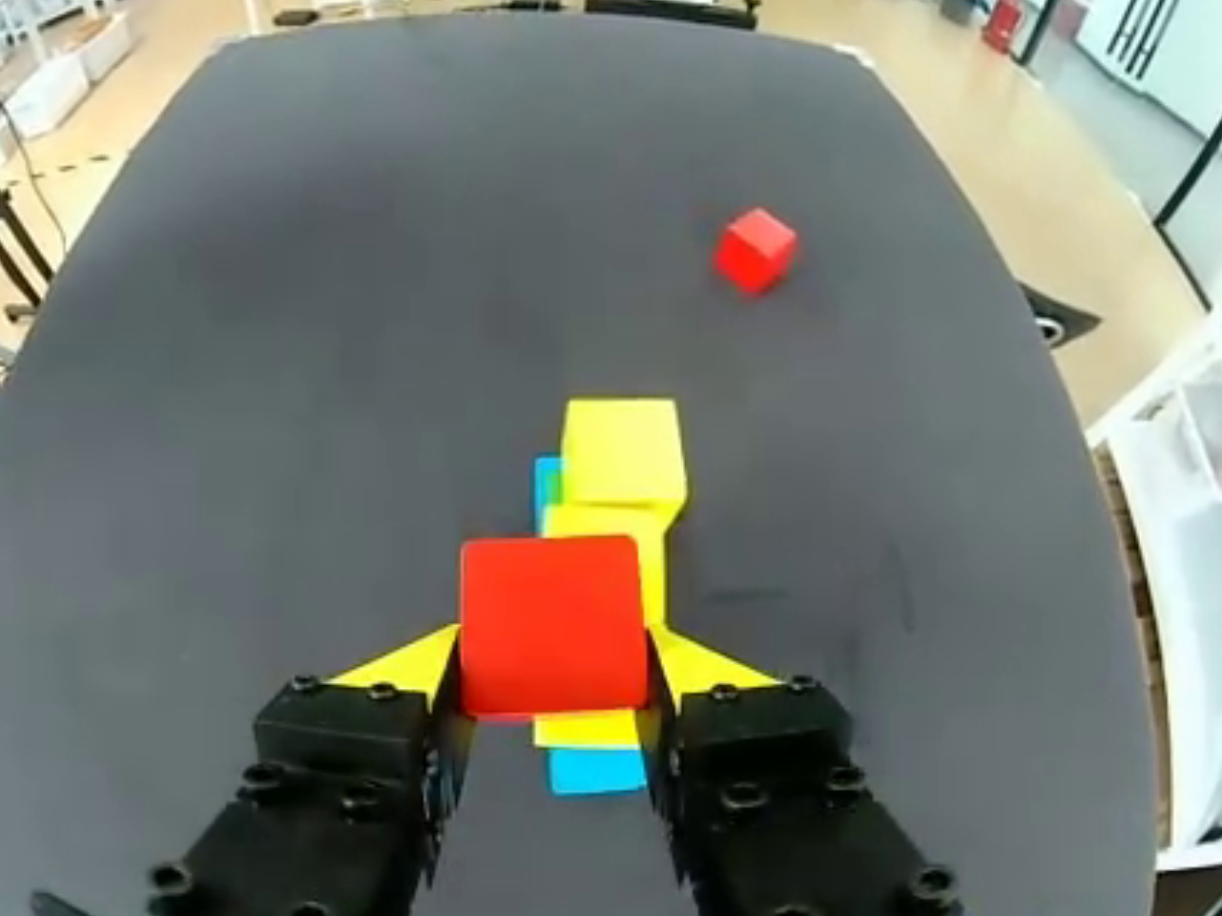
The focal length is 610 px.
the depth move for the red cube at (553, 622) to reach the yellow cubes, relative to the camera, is farther
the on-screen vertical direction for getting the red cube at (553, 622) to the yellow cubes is up
